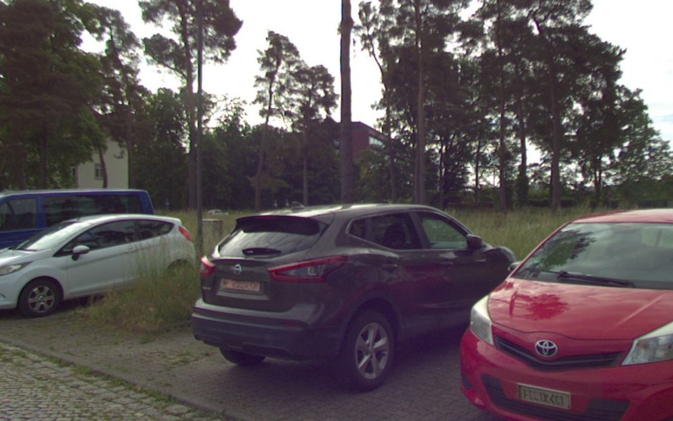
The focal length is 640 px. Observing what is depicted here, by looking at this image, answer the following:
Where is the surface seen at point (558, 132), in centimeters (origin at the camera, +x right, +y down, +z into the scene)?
(1727, -591, 4881)

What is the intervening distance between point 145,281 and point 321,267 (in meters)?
4.58

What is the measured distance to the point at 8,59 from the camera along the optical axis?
1415 inches

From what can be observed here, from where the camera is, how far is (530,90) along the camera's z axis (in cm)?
5383

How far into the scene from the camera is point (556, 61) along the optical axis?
45.6 meters

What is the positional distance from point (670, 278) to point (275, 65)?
72862 millimetres

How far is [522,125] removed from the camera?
56317 mm

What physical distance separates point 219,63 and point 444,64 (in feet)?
51.8

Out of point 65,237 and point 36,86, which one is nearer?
point 65,237

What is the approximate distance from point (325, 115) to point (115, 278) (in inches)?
2372

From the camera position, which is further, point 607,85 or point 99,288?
point 607,85

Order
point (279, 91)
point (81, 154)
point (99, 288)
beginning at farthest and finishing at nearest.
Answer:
point (279, 91) > point (81, 154) > point (99, 288)

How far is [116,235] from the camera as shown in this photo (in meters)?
11.6

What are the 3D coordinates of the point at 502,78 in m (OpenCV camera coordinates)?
(12.97, -9.98, 48.90)

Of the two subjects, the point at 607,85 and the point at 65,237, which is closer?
the point at 65,237

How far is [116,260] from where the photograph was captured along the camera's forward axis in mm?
10617

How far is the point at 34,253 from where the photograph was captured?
9.74m

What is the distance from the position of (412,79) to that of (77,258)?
4478 cm

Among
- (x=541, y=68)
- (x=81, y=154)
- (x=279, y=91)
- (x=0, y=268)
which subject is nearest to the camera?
(x=0, y=268)

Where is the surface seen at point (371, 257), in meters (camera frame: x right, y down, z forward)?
(0.30, 0.39, 5.42)

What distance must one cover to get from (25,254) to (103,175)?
69.6m

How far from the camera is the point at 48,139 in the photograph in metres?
49.1

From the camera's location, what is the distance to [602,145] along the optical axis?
45.9 meters
